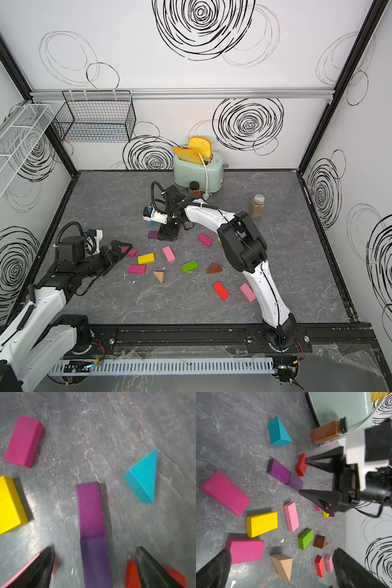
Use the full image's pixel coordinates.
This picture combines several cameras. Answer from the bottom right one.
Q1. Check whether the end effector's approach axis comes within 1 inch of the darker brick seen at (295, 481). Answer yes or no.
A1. no

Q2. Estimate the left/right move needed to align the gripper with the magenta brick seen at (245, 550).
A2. left by 2.1 inches

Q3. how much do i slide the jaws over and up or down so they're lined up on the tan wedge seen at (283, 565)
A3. right by 0.2 inches and down by 4.7 inches

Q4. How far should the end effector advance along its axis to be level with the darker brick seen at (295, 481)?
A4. around 7.6 inches

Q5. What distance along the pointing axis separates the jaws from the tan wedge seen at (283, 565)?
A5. around 2.5 inches

